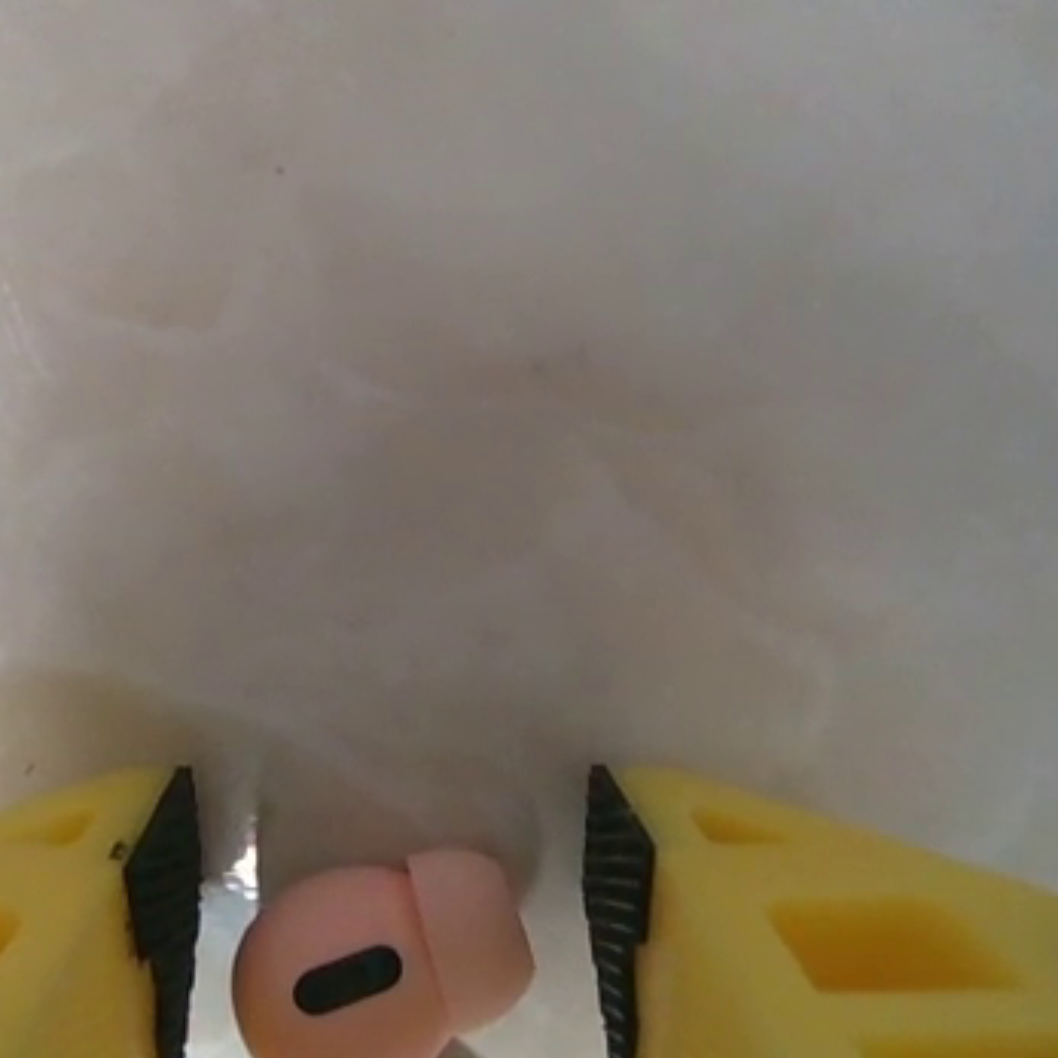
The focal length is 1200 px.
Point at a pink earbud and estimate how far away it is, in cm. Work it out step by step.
Position in the image: (367, 968)
Opposite edges: (239, 1011), (526, 940)
Span in pixels = sqrt((526 - 239)^2 + (1011 - 940)^2) = 296 px
Actual span ≈ 2.2 cm
Distance = focal length * actual span / span in pixels = 1200 * 2.2 / 296 = 8.9 cm
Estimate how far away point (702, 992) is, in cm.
6.4
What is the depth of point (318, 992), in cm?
8.5
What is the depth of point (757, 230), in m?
0.083
